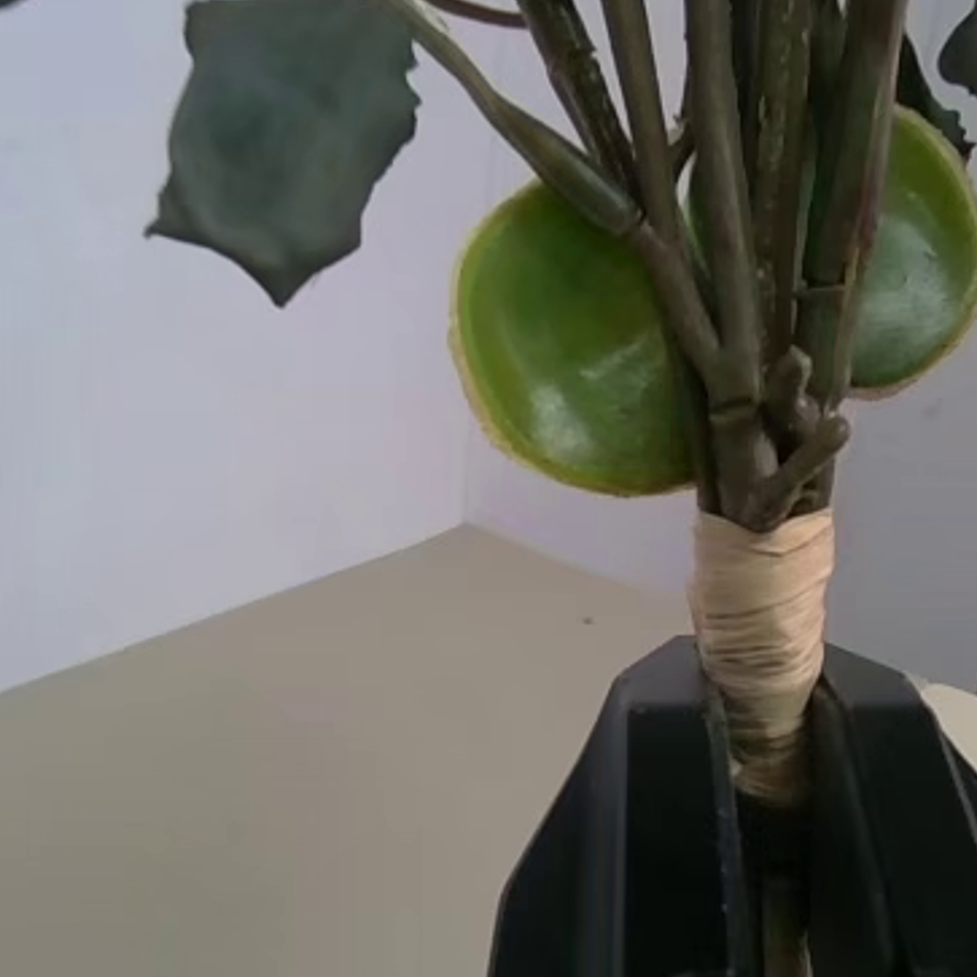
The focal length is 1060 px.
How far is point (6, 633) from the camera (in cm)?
56.6
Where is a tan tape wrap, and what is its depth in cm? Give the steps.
Pixel: (757, 593)
Edge pixels: (741, 786), (765, 534)
Size in pixels = sqrt((765 - 741)^2 + (786 - 534)^2) = 253 px
True size ≈ 2.0 cm
Depth = focal length * true size / size in pixels = 1060 * 2.0 / 253 = 8.4 cm
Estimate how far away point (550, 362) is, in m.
0.081
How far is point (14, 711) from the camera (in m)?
0.552
